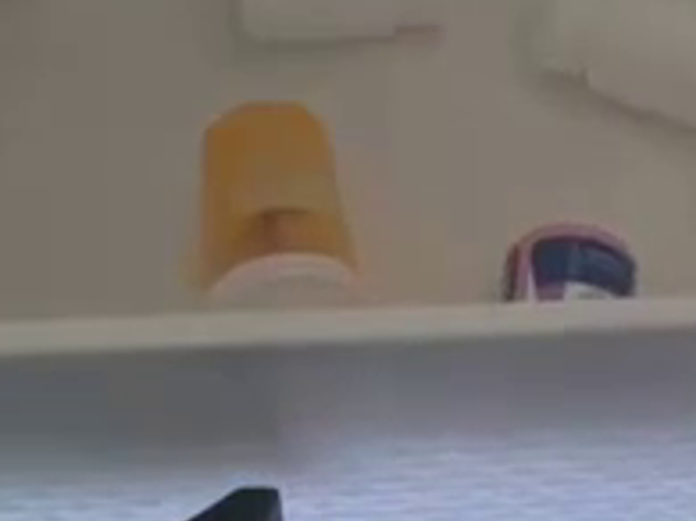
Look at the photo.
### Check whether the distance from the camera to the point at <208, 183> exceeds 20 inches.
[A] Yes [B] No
B

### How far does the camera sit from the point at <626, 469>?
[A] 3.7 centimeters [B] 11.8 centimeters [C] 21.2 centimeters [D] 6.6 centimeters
B

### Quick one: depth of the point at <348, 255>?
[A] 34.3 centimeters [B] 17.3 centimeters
A

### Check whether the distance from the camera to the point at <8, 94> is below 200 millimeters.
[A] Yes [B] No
B

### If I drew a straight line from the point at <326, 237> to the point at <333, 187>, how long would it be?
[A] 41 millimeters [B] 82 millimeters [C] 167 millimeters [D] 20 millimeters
D

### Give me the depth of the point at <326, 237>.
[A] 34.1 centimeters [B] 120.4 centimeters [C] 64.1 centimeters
A

